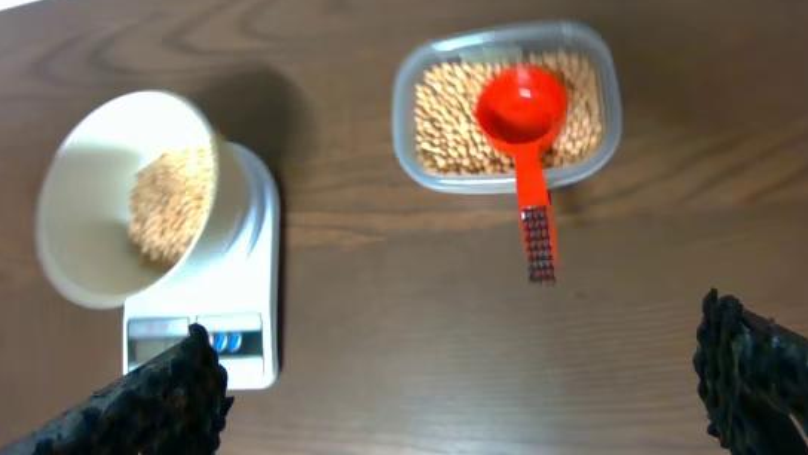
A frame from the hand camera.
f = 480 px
### can u tell if the red plastic scoop is left or right of gripper
A) right B) left
A)

### Along the line the hand is pointing, how far ahead of the fingertips does the red plastic scoop lie?
A) 10.7 inches B) 6.4 inches
A)

### Does the white bowl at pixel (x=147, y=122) lie on the left-hand or right-hand side of the gripper?
A) right B) left
B)

